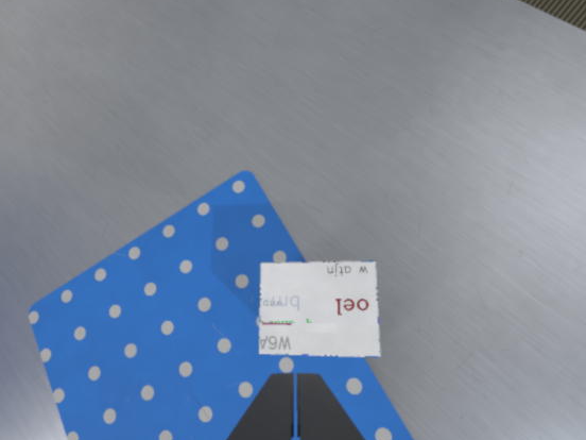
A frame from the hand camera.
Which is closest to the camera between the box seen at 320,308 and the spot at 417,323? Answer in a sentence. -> Measured from the camera, the closer of the box seen at 320,308 and the spot at 417,323 is the box seen at 320,308.
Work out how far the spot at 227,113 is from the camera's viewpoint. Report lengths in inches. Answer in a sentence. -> Relative to the camera, the spot at 227,113 sits at a depth of 13.9 inches.
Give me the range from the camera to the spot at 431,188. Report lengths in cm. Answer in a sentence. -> Measured from the camera, the spot at 431,188 is 29.9 centimetres away.
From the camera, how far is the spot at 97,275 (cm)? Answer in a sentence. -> The camera is separated from the spot at 97,275 by 33.3 centimetres.
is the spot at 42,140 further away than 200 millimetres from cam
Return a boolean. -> true
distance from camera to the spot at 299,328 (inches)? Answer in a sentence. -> Looking through the camera, the spot at 299,328 is about 8.5 inches away.
